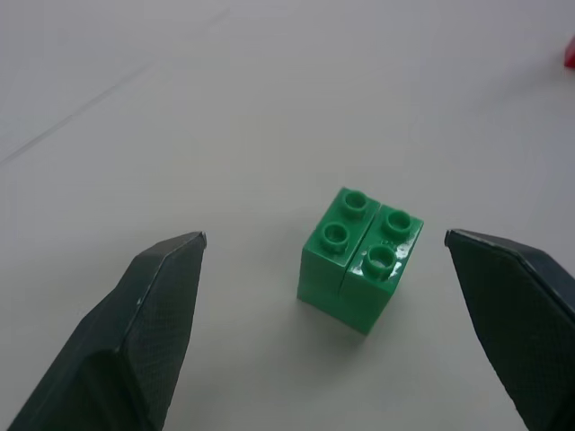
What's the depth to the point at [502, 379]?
about 7.4cm

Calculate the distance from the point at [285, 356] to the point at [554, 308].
about 8.5cm

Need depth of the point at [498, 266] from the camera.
about 7.6cm

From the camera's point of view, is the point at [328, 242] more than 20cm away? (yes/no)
no

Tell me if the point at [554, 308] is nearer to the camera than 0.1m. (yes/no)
yes

